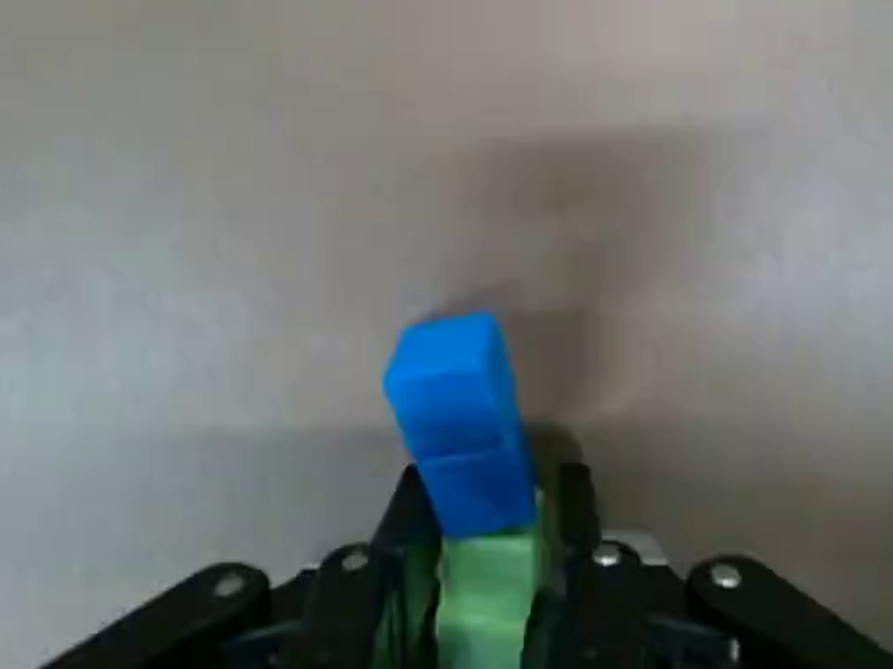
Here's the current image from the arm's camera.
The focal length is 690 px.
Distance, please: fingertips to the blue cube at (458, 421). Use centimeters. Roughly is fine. 4 cm.
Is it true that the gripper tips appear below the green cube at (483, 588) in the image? No.
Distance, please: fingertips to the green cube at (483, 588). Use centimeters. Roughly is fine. 3 cm.
